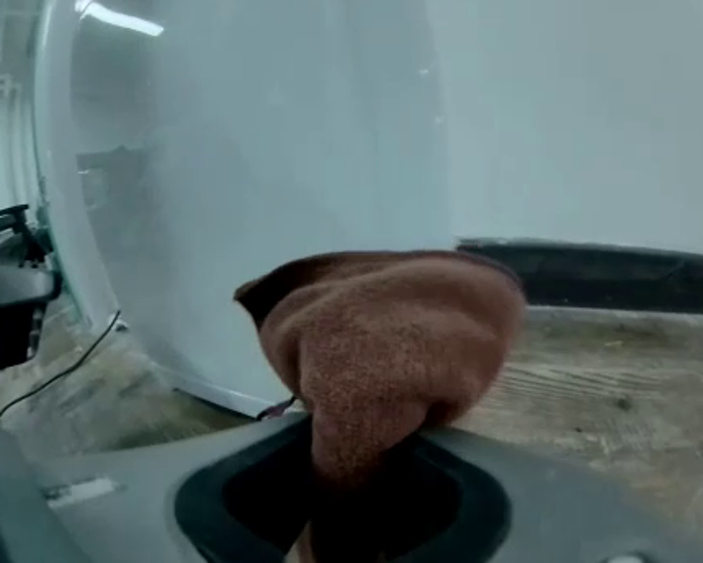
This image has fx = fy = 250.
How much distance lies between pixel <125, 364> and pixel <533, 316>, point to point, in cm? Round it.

63 centimeters

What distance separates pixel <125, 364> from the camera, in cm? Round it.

30 centimeters

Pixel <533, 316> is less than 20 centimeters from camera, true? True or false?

False

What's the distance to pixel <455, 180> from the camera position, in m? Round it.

0.31 meters

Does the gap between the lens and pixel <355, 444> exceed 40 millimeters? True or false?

True

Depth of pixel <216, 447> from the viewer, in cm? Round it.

6 centimeters

